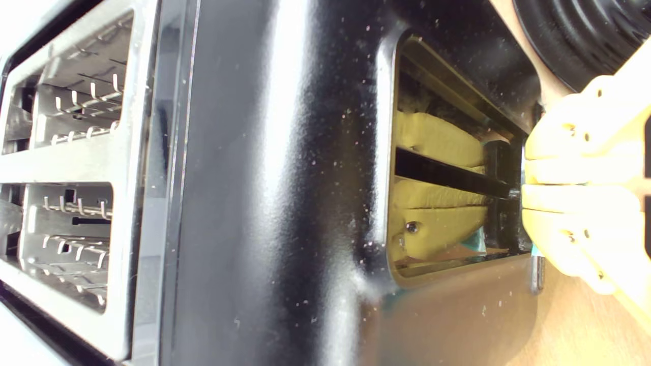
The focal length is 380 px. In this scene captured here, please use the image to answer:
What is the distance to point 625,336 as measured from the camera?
0.21 metres

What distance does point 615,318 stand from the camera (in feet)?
0.72

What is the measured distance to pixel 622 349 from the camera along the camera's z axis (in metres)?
0.21
